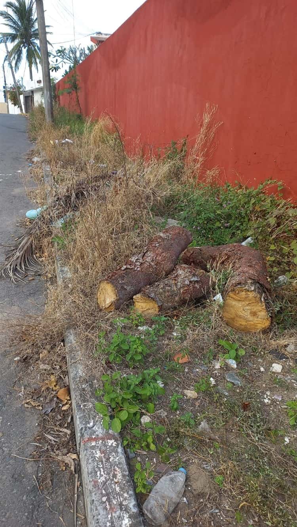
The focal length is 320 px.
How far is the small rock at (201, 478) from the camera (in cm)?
145.5
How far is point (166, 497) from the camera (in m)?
1.374
